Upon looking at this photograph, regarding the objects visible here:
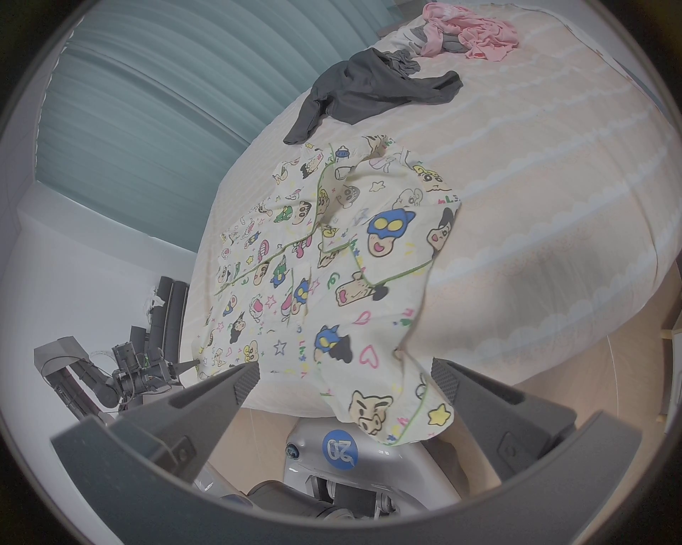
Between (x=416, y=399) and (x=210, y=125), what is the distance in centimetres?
185.4

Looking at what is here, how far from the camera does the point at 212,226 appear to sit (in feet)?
2.649

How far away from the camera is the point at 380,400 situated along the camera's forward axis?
0.467ft

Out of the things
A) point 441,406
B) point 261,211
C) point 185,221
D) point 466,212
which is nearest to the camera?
point 441,406

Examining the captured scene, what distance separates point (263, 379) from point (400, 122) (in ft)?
1.608

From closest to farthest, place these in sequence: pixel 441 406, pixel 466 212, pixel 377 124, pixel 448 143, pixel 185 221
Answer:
1. pixel 441 406
2. pixel 466 212
3. pixel 448 143
4. pixel 377 124
5. pixel 185 221

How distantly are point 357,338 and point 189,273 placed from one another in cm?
263.8

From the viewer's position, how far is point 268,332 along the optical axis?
0.276 meters

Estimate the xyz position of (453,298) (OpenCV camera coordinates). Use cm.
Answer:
(10.2, 2.3, 14.9)

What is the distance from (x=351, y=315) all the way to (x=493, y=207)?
18.6 centimetres

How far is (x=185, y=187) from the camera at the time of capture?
1.347 m

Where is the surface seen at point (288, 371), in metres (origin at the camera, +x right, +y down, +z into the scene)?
(-0.073, 0.138, 0.233)

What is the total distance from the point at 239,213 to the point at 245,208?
1.95 inches

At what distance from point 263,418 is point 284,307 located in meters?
1.002

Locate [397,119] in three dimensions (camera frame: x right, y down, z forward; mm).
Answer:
(102, -273, 260)

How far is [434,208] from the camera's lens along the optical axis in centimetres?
16.7

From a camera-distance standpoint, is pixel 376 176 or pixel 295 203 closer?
pixel 376 176

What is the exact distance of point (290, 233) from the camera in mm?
317

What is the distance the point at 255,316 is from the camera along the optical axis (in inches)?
12.24

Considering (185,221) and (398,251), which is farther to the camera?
(185,221)

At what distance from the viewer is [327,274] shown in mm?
235

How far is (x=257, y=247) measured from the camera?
378 millimetres

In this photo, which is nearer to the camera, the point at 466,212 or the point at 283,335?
the point at 466,212
